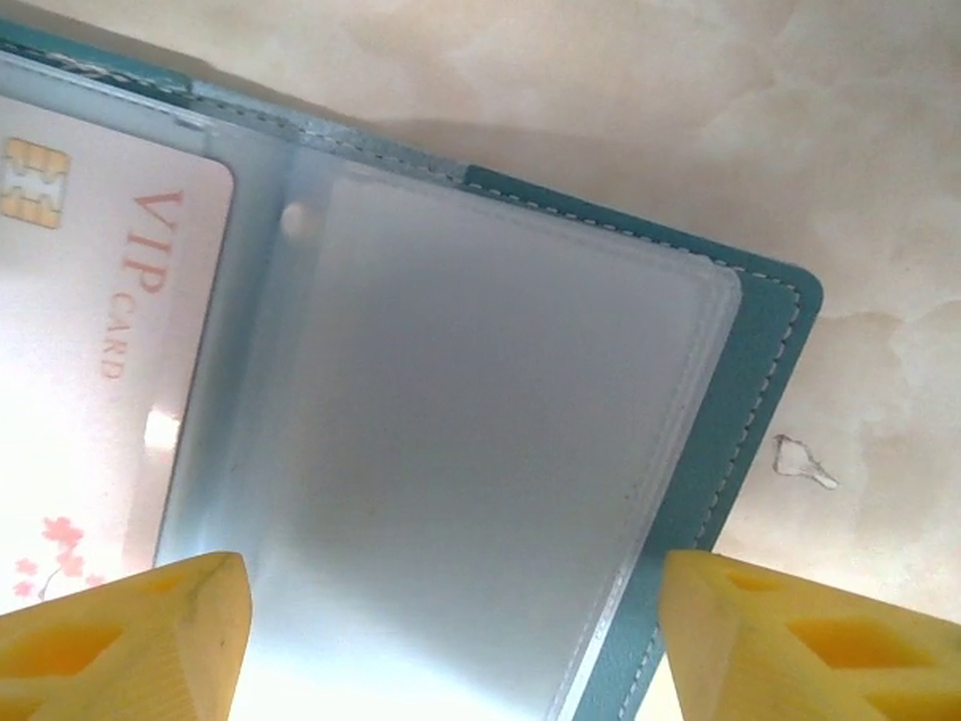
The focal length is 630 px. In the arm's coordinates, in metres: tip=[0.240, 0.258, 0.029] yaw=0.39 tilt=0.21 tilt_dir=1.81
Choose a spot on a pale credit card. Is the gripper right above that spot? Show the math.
Pale credit card: at (81, 228)
Going straight down, the gripper lands at: (455, 571)
Offset right in the picture: about -0.054 m
Offset up in the picture: about 0.053 m
Picture right, in the arm's axes = (cos(yaw), sin(yaw)) = (cos(0.39), sin(0.39)) = (0.925, 0.380)
Picture up, in the arm's axes = (-sin(yaw), cos(yaw)) = (-0.380, 0.925)
Move = offset right * picture right + offset up * picture up = -0.054 * (0.925, 0.380) + 0.053 * (-0.380, 0.925) = (-0.070, 0.029) m
Goal = tip + move = (0.240, 0.258) + (-0.070, 0.029) = (0.170, 0.287) m
Length of the move = sqrt((-0.070)^2 + 0.029^2) = 0.076 m
Lined up (within 0.02 m)? 0.076 >= 0.02, so no
